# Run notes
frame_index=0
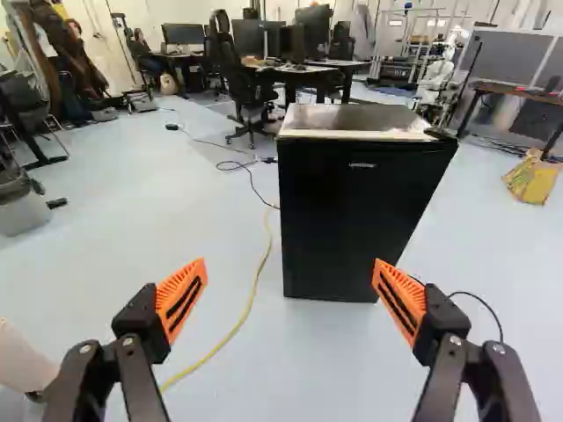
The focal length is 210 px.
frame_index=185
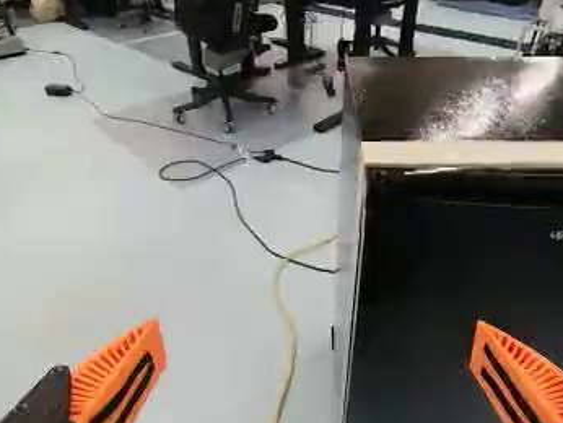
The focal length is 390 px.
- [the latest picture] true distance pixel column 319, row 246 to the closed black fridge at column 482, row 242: 1.1m
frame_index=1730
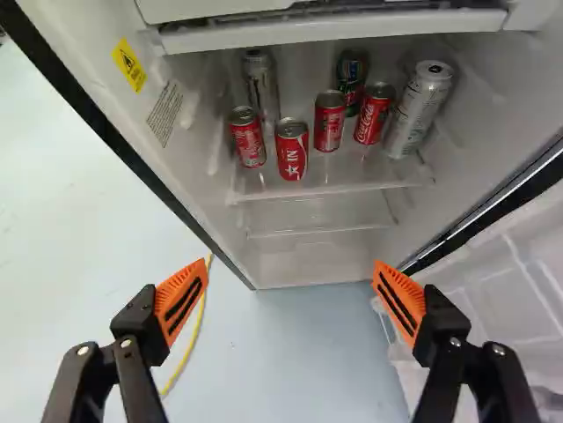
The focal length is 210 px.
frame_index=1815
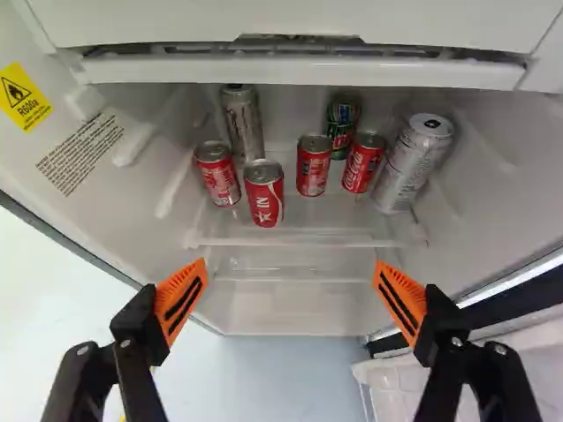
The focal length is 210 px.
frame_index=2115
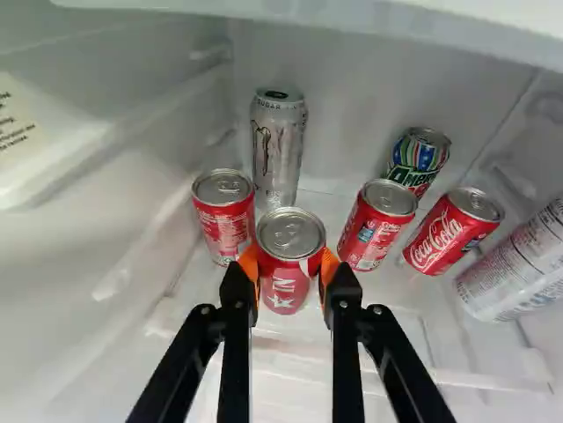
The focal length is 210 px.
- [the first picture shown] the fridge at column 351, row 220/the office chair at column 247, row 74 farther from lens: the office chair
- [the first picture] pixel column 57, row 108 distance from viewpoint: 3.1m
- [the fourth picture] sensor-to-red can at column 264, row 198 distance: 0.3m
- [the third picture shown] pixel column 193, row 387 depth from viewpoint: 0.6m
